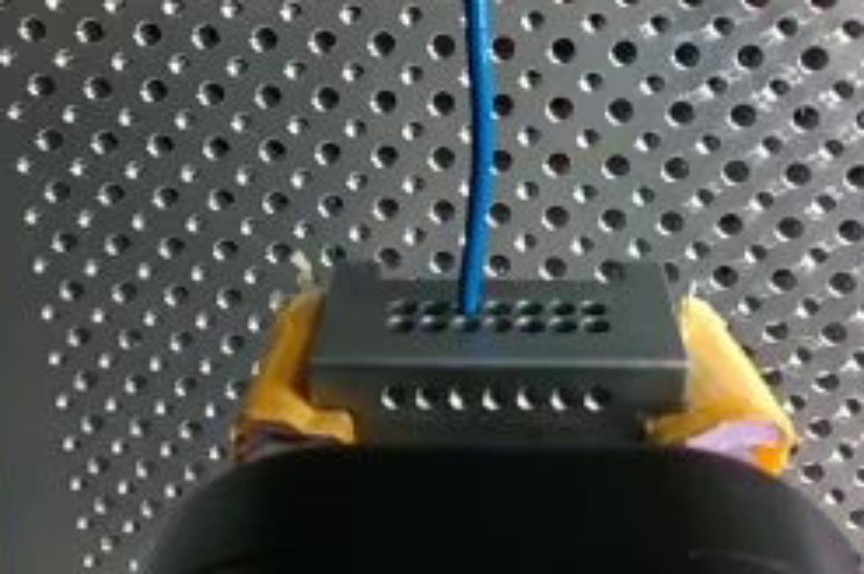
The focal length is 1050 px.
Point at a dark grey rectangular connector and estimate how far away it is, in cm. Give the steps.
Pixel: (543, 372)
Opposite edges: (316, 351), (683, 351)
Apparent size = 683 - 316 = 367 px
True size: about 4.0 cm
Depth = focal length * true size / apparent size = 1050 * 4.0 / 367 = 11.4 cm
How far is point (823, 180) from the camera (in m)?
0.35
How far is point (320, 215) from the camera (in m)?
0.38
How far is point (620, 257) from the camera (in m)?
0.37
